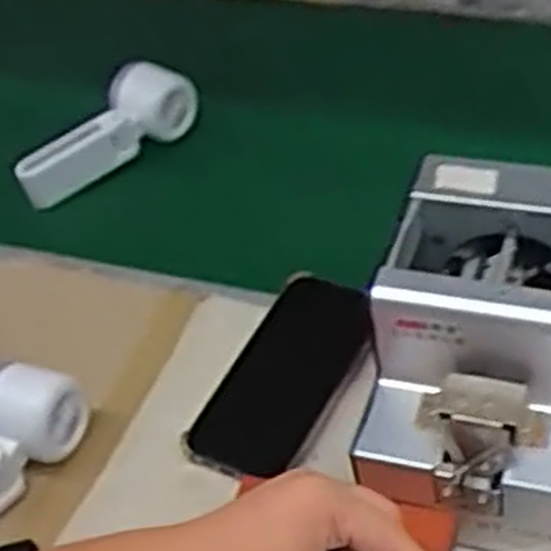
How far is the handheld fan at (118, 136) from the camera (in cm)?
87.8
